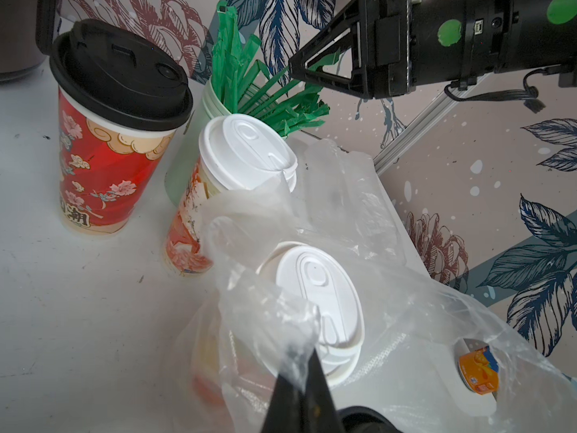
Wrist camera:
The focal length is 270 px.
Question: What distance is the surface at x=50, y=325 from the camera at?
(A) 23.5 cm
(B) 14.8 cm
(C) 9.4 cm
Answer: (A)

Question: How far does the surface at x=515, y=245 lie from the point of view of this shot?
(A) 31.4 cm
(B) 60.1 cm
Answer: (B)

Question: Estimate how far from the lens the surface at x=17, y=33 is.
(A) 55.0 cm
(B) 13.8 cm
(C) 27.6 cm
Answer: (C)

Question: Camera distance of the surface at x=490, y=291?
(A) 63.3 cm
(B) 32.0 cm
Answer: (A)

